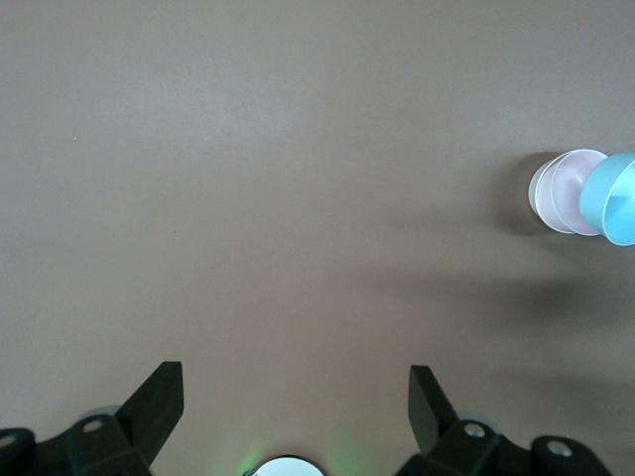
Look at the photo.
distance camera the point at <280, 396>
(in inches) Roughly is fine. Its depth is about 26 in.
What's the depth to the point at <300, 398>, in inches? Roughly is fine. That's 26 in.
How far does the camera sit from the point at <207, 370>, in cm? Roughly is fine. About 66 cm from the camera.
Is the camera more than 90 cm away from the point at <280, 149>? no
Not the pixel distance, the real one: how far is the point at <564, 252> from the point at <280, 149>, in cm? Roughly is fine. I'd say 47 cm.
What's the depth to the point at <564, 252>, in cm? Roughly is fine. Maybe 60 cm.
